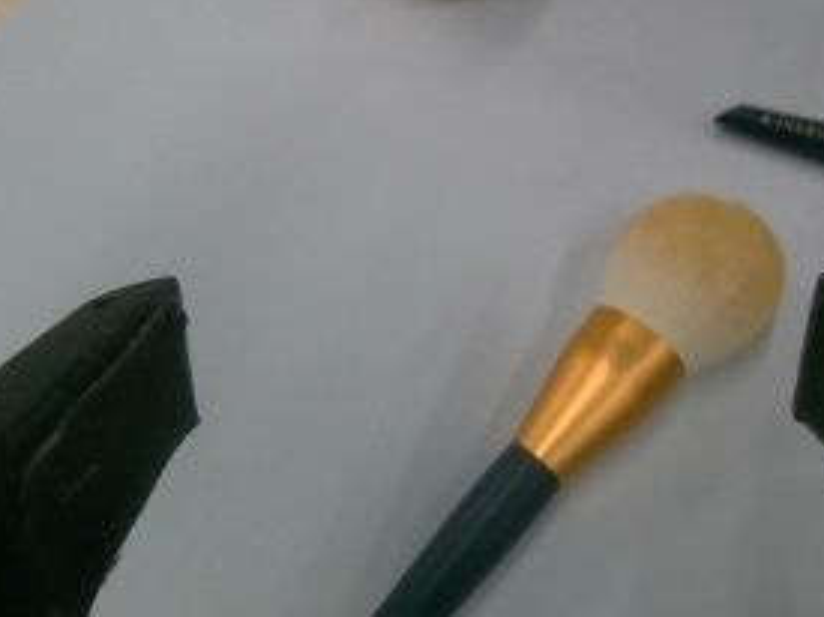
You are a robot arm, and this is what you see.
Q: In a selfie-style mirrored version of this photo, is the gold ferrule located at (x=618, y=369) on the right side?
A: No
Q: Measured horizontally, which side edge of the photo is a longer distance from the gold ferrule: right or left?
A: Left
